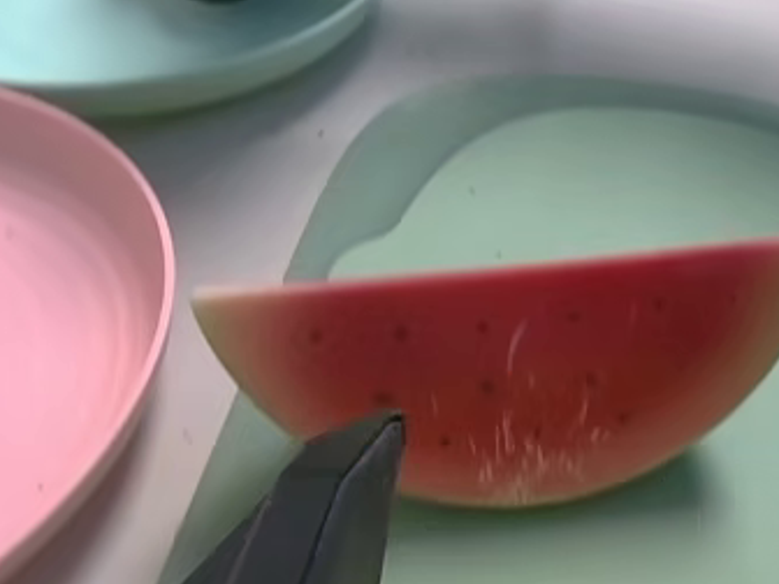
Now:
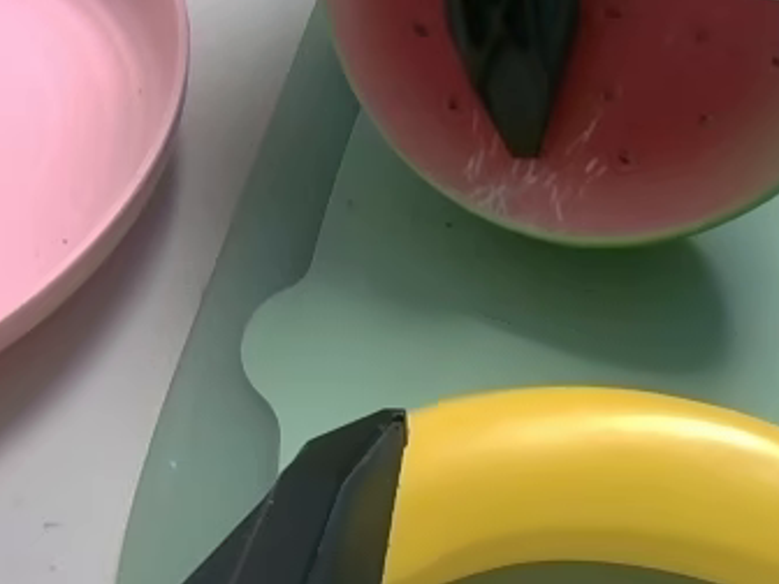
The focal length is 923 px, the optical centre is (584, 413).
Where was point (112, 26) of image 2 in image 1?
[103, 261]
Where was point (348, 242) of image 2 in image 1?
hidden
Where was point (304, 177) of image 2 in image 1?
hidden
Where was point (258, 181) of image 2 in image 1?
[236, 410]
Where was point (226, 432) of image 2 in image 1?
out of view
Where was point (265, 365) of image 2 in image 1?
out of view
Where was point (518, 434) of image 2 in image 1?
out of view
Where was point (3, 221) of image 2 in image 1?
out of view
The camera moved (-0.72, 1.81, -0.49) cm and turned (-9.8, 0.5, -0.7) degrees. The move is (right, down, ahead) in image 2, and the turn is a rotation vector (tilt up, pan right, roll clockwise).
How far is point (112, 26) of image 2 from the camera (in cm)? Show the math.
Same point in image 1: (103, 261)
Lens distortion: small
Without the rotation = (103, 261) rotated by (9.8, -0.5, 0.7) degrees = (74, 85)
Disparity in y = 85 − 26 = 59 px
Pixels from centre = 85 − 413 = -328 px
Depth = (focal length × move down − pixels from centre × move ahead) / disparity = (923 × 1.81 − (-328) × (-0.49)) / 59 = (1670.63 − 160.72) / 59 = 1509.91 / 59 = 25.6 cm
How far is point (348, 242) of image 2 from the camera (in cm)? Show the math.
Same point in image 1: hidden, so can't triangulate
Depth ≈ 23.5 cm
